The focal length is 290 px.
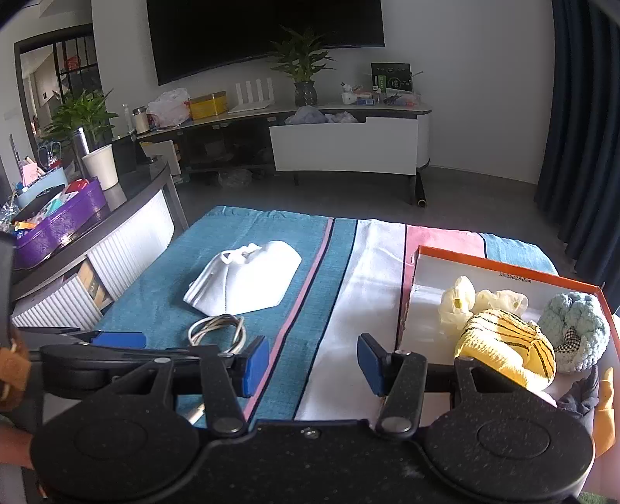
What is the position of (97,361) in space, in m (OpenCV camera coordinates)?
(-0.099, 0.041, 0.102)

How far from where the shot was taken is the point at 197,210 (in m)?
1.405

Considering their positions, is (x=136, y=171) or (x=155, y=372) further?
(x=136, y=171)

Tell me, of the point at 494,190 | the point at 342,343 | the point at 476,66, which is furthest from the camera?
the point at 494,190

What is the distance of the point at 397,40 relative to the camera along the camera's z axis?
100.1cm

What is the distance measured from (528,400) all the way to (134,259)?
2.320ft

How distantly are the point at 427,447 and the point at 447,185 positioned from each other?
1544 millimetres

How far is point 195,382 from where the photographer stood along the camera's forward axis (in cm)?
8.3

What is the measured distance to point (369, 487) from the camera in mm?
40

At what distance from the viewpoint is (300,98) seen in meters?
1.151

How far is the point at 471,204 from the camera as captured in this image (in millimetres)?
1193

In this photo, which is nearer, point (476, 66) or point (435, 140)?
point (476, 66)

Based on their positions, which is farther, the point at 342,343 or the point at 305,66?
the point at 305,66

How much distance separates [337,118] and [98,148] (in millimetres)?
849

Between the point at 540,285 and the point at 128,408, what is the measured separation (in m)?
0.323

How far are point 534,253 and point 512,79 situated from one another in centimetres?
128.6

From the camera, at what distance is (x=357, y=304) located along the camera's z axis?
0.951ft

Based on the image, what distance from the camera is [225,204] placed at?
1415 mm

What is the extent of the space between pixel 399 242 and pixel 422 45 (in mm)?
1281

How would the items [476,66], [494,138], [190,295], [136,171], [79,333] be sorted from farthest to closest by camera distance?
[494,138] > [476,66] > [136,171] > [190,295] > [79,333]

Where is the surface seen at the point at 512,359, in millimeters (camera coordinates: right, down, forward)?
(123, 53, 141)

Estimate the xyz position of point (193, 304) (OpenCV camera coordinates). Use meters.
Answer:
(-0.127, 0.034, 0.293)

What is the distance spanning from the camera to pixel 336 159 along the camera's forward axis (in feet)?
3.578
